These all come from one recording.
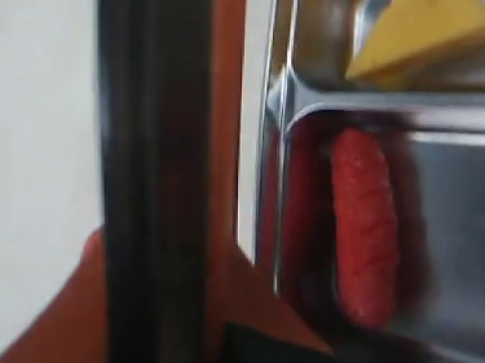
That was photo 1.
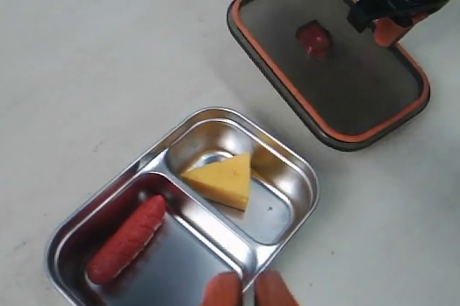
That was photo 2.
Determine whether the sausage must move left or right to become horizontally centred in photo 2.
right
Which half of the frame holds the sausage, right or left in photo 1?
right
